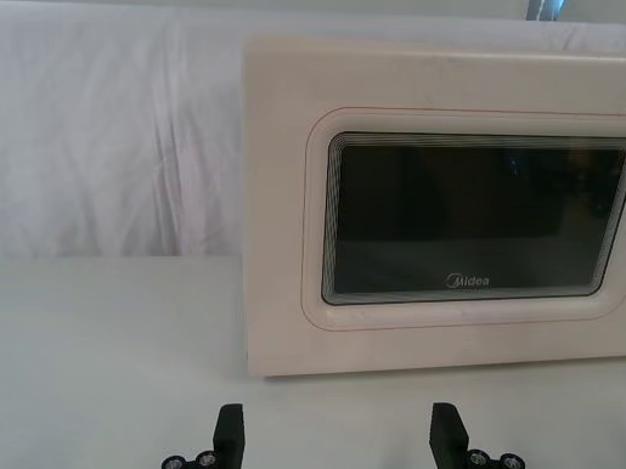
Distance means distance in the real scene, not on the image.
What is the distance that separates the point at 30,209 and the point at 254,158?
498 mm

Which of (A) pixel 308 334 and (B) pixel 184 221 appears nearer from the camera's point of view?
(A) pixel 308 334

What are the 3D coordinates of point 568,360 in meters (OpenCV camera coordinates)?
(0.223, 0.110, 0.415)

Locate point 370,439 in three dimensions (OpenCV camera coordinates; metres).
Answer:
(0.040, 0.143, 0.329)

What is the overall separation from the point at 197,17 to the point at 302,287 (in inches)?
17.10

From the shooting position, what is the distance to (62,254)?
26.58 inches

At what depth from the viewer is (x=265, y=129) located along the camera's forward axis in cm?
29.4

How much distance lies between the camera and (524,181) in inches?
13.57

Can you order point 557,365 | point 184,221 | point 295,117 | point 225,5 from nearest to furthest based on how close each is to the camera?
point 295,117
point 557,365
point 184,221
point 225,5

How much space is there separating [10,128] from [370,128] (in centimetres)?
53.4

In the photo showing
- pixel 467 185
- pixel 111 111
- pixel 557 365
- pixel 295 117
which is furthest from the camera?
pixel 111 111

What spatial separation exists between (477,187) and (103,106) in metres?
0.496

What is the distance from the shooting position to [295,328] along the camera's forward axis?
1.151 ft

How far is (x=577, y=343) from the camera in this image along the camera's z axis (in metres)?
0.396

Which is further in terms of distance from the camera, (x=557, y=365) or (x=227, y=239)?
(x=227, y=239)

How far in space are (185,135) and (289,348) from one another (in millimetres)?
392

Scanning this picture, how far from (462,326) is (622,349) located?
15.4 centimetres

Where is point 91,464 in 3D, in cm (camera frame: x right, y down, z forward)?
(-14.5, 15.1, 30.6)

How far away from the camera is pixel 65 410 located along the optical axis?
35.3 cm

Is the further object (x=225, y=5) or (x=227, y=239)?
(x=225, y=5)

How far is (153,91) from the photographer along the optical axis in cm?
62.4

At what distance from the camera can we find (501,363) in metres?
0.409

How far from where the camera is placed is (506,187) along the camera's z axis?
13.57 inches
